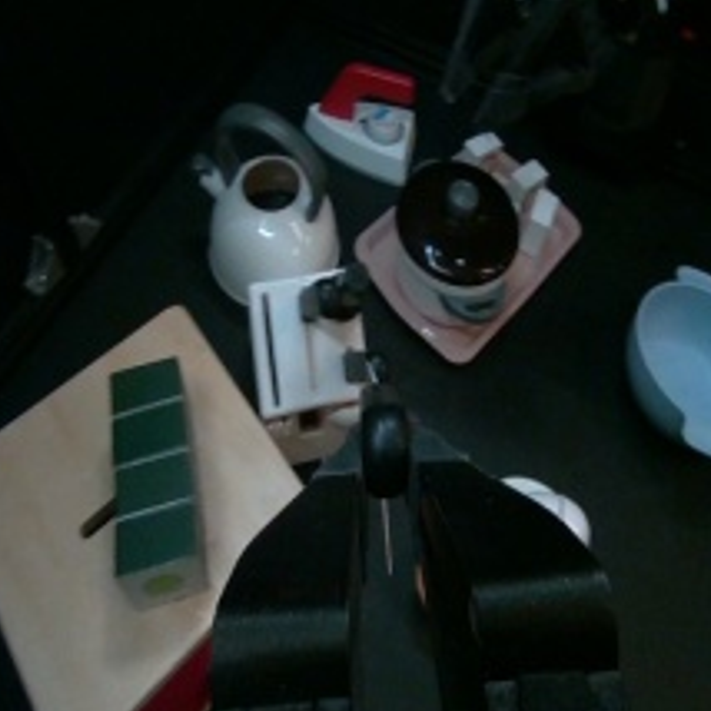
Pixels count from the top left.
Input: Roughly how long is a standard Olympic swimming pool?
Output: 50 metres
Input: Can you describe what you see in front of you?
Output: My gripper is above a dark surface with toy-like kitchen items on it, including a kettle, an iron, a lidded pot on a tray, a bowl, a toaster-like object and a green block on a wooden board.
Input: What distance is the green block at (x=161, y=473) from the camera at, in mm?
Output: 260 millimeters
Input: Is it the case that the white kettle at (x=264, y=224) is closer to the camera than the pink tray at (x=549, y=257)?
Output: yes
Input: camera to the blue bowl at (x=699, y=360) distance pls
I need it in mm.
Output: 492 millimeters
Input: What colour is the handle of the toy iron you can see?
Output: Red
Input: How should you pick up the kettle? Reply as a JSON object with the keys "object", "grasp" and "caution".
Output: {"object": "kettle", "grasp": "close the gripper around the arched handle on top", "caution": "lift slowly and keep it upright in case there is liquid inside"}
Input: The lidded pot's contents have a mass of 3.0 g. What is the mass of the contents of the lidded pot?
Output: 3.0 g
